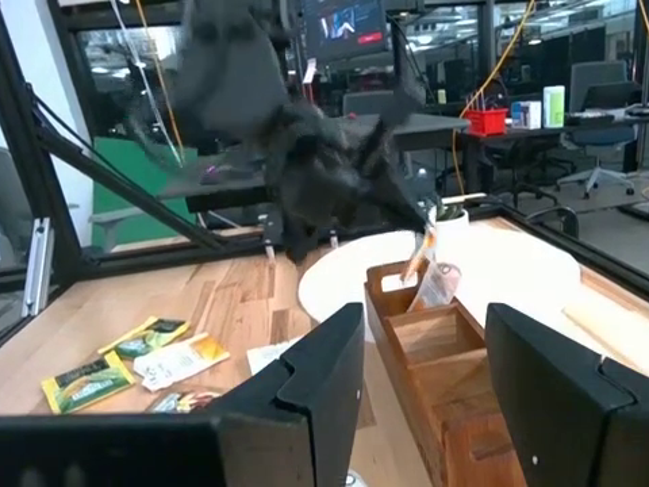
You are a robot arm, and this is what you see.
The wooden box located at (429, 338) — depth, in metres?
0.408 meters.
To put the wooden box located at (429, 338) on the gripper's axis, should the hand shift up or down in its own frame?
Down.
